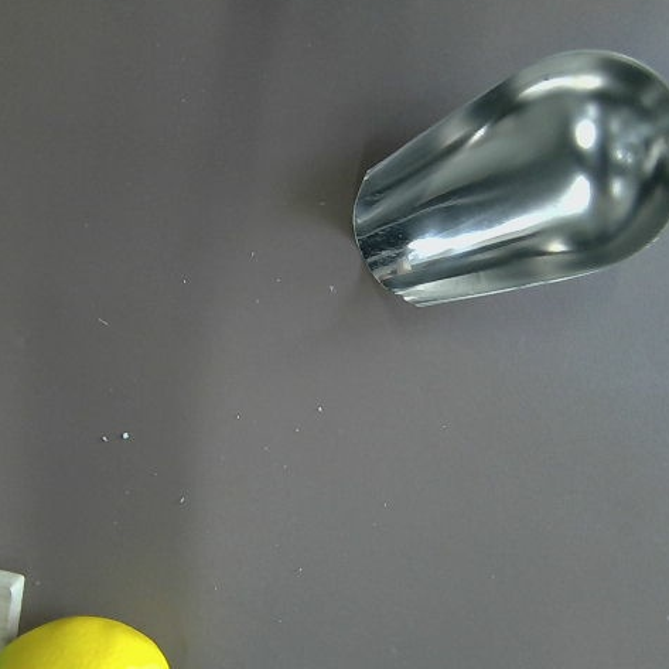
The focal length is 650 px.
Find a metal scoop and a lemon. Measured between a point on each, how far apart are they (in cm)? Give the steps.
Metal scoop: at (550, 177), depth: about 30.6 cm
Lemon: at (70, 641), depth: about 31.7 cm
Difference across the image: about 31.9 cm
Depth difference = 31.7 - 30.6 = 1.1 cm
Distance = sqrt(difference across the image^2 + depth difference^2) = sqrt(31.9^2 + 1.1^2) = 31.9 cm
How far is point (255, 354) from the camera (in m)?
0.341
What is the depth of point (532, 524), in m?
0.347
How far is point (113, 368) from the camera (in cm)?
34.2
